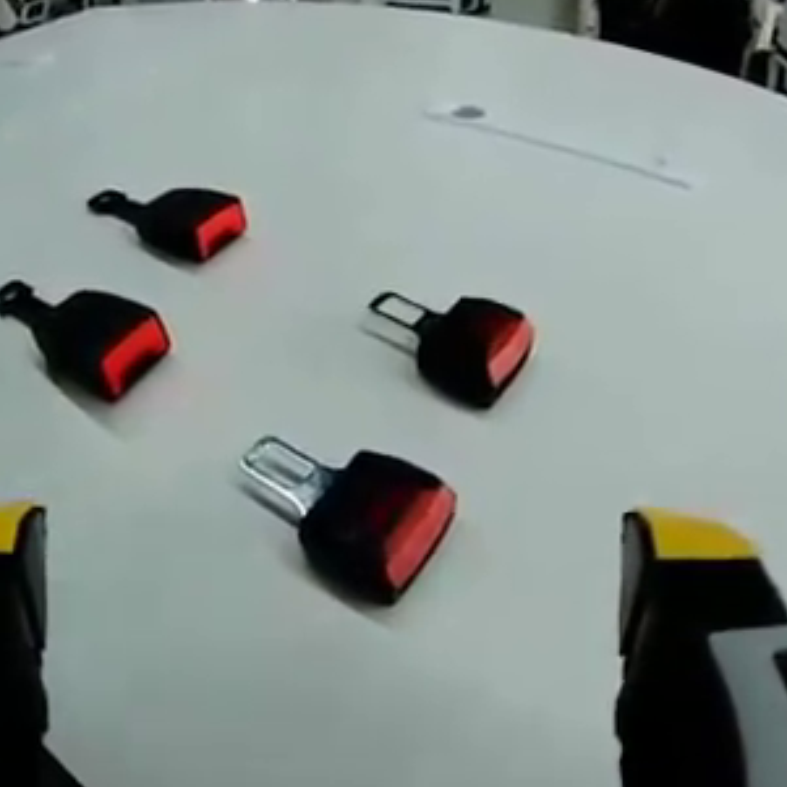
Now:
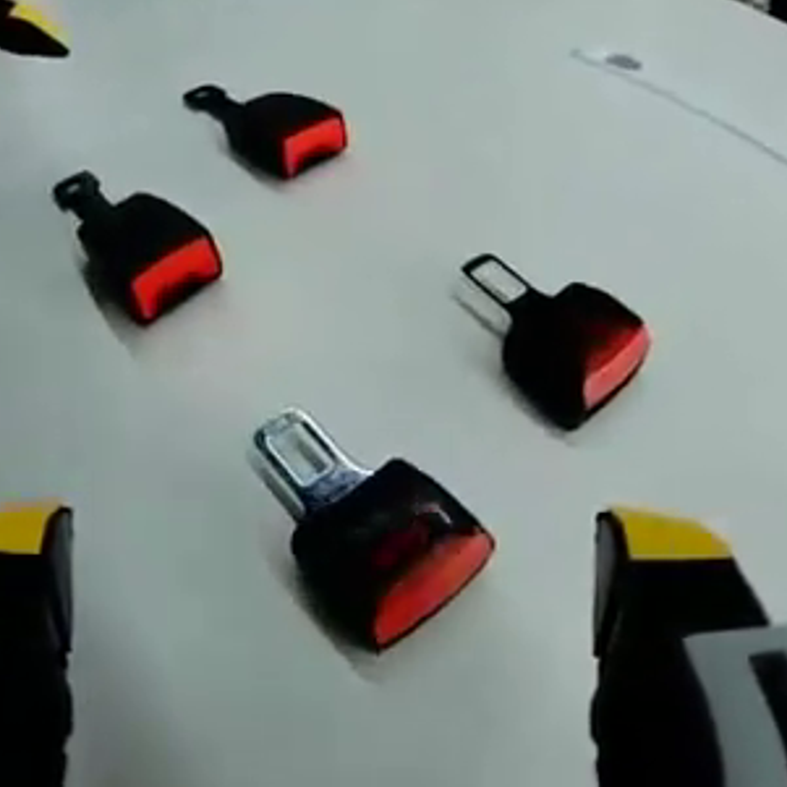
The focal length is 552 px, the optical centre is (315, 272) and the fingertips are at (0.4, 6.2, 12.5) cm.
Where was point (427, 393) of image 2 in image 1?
[365, 404]
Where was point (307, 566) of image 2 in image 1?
[313, 552]
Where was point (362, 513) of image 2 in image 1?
[347, 492]
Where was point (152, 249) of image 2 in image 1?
[108, 336]
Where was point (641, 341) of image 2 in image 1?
[526, 329]
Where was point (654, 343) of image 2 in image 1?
[538, 330]
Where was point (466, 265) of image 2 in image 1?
[372, 303]
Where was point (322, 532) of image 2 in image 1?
[322, 520]
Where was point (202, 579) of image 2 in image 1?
[225, 586]
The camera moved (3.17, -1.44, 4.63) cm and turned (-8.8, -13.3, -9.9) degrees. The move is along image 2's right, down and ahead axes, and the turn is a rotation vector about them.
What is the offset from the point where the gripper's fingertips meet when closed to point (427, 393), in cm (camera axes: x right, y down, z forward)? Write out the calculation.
Same point in image 1: (365, 404)
Lens distortion: small
Corrected for the turn = (365, 404) rotated by (8.8, 13.3, 9.9) degrees = (479, 339)
Shift in y = 339 - 393 = -54 px
Pixels from centre = 339 - 272 = 67 px
Depth = (focal length * move down - pixels from centre * move ahead) / shift = (552 * (-1.44) - 67 * 4.63) / (-54) = (-794.88 - 310.21) / (-54) = -1105.09 / (-54) = 20.5 cm
Right of the camera: about 4.3 cm
Down from the camera: about 4.6 cm
Offset = (right, down, depth) - fingertips = (4.3, 4.6, 20.5) - (0.4, 6.2, 12.5) = (3.9, -1.6, 8.0) cm
Is that point where the fingertips would close? no
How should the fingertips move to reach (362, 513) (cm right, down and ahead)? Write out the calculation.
Same point in image 1: (347, 492)
Lens distortion: large, but it has little effect on this depth
Corrected for the turn = (347, 492) rotated by (8.8, 13.3, 9.9) degrees = (443, 417)
Shift in y = 417 - 513 = -96 px
Pixels from centre = 417 - 272 = 145 px
Depth = (focal length * move down - pixels from centre * move ahead) / shift = (552 * (-1.44) - 145 * 4.63) / (-96) = (-794.88 - 671.35) / (-96) = -1466.23 / (-96) = 15.3 cm
Right of the camera: about 1.4 cm
Down from the camera: about 7.2 cm
Offset = (right, down, depth) - fingertips = (1.4, 7.2, 15.3) - (0.4, 6.2, 12.5) = (1.0, 1.0, 2.8) cm
Is that point where the fingertips would close? no
